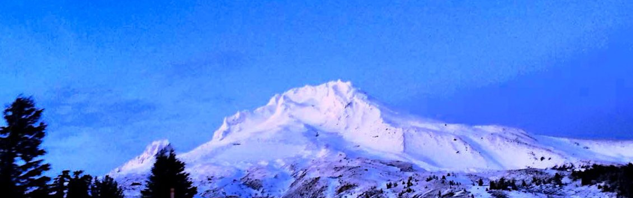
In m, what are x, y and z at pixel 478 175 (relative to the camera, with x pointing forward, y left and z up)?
(50.41, -13.31, -6.23)

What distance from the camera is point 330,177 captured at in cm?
5312

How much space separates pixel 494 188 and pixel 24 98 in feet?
64.2

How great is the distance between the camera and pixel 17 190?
1978 cm

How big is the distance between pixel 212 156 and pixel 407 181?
122 feet

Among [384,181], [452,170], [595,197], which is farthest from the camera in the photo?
[452,170]

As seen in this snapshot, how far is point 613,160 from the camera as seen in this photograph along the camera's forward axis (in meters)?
60.9

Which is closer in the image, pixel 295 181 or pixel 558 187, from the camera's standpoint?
pixel 558 187

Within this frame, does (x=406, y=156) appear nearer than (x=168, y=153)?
No

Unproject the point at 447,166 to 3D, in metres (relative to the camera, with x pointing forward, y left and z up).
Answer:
(63.56, -13.58, -6.93)

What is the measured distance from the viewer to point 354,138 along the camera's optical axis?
79938mm

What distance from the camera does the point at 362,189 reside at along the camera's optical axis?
4200 cm

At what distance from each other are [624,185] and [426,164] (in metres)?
43.6

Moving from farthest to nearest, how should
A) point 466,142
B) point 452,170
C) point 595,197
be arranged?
point 466,142
point 452,170
point 595,197

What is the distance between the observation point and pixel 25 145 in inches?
992

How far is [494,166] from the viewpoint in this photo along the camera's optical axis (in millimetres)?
62406

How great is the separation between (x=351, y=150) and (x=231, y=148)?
15.6m

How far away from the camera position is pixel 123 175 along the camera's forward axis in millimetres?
63688

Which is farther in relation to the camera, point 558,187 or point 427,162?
point 427,162

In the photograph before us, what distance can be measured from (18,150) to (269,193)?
30226 millimetres

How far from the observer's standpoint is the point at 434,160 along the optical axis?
6656 cm

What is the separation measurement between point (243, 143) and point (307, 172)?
20.9 metres

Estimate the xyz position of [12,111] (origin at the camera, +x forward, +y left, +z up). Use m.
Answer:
(25.39, 12.56, -0.51)
